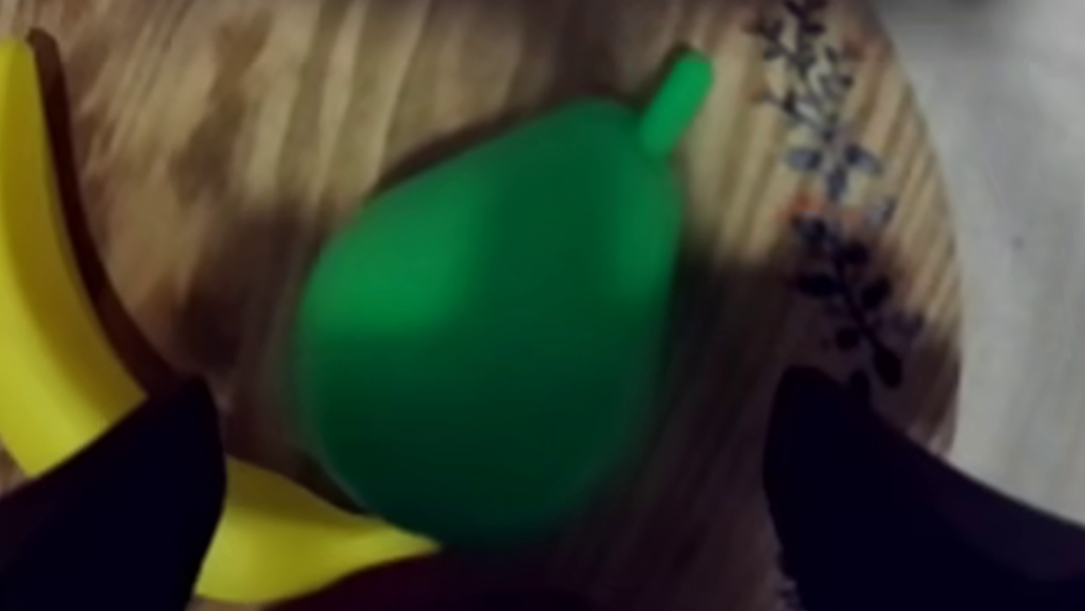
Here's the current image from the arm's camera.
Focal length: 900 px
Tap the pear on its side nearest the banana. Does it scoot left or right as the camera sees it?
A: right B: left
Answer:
A
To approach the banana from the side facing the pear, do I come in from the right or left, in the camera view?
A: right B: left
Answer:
A
